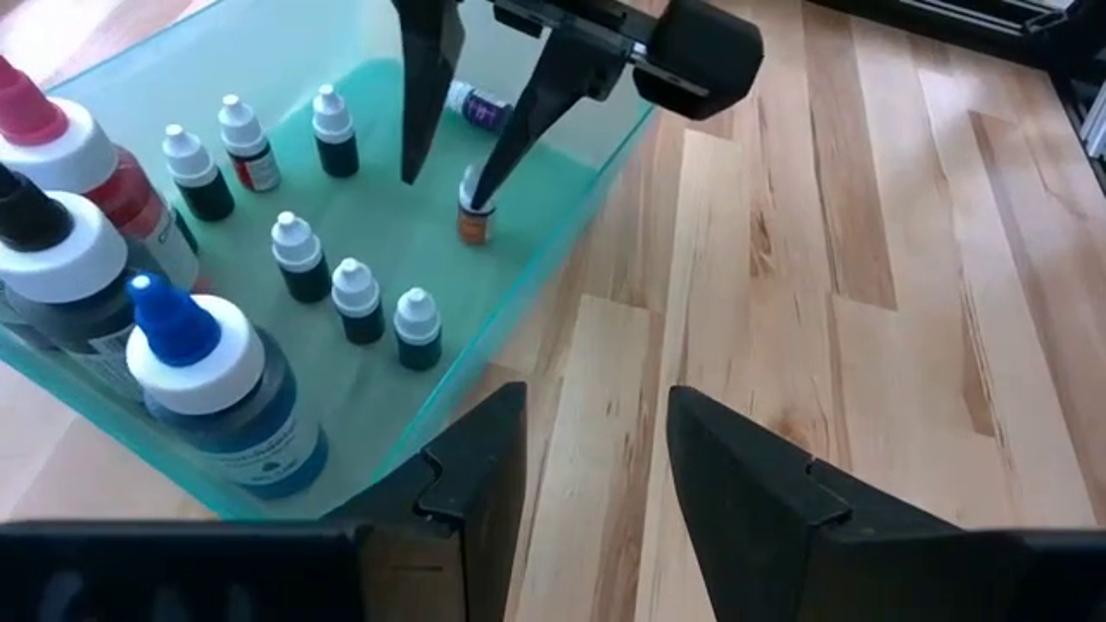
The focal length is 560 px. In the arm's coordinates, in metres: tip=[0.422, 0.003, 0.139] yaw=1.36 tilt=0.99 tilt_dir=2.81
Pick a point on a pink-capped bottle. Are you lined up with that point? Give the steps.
Pink-capped bottle: at (59, 149)
Spot straight below the gripper: (524, 563)
Offset right in the picture ~ -0.145 m
Offset up in the picture ~ 0.078 m
Picture right, in the arm's axes = (cos(yaw), sin(yaw)) = (cos(1.36), sin(1.36)) = (0.209, 0.978)
Picture up, in the arm's axes = (-sin(yaw), cos(yaw)) = (-0.978, 0.209)
Move = offset right * picture right + offset up * picture up = -0.145 * (0.209, 0.978) + 0.078 * (-0.978, 0.209) = (-0.107, -0.126) m
Target = tip + move = (0.422, 0.003) + (-0.107, -0.126) = (0.315, -0.123) m
Length of the move = sqrt((-0.107)**2 + (-0.126)**2) = 0.165 m
Lined up (within 0.02 m)? 0.165 >= 0.02, so no
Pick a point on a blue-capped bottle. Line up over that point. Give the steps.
Blue-capped bottle: at (209, 365)
Spot straight below the gripper: (524, 563)
Offset right in the picture ~ -0.088 m
Offset up in the picture ~ 0.018 m
Picture right, in the arm's axes = (cos(yaw), sin(yaw)) = (cos(1.36), sin(1.36)) = (0.209, 0.978)
Picture up, in the arm's axes = (-sin(yaw), cos(yaw)) = (-0.978, 0.209)
Move = offset right * picture right + offset up * picture up = -0.088 * (0.209, 0.978) + 0.018 * (-0.978, 0.209) = (-0.036, -0.082) m
Target = tip + move = (0.422, 0.003) + (-0.036, -0.082) = (0.386, -0.079) m
Length of the move = sqrt((-0.036)**2 + (-0.082)**2) = 0.090 m
Lined up before moving (within 0.02 m)? 0.090 >= 0.02, so no
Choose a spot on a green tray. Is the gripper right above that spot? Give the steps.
Green tray: at (382, 218)
Spot straight below the gripper: (524, 563)
Offset right in the picture ~ -0.078 m
Offset up in the picture ~ 0.155 m
Picture right, in the arm's axes = (cos(yaw), sin(yaw)) = (cos(1.36), sin(1.36)) = (0.209, 0.978)
Picture up, in the arm's axes = (-sin(yaw), cos(yaw)) = (-0.978, 0.209)
Move = offset right * picture right + offset up * picture up = -0.078 * (0.209, 0.978) + 0.155 * (-0.978, 0.209) = (-0.168, -0.044) m
Target = tip + move = (0.422, 0.003) + (-0.168, -0.044) = (0.254, -0.041) m
Length of the move = sqrt((-0.168)**2 + (-0.044)**2) = 0.174 m
Lined up (within 0.02 m)? 0.174 >= 0.02, so no
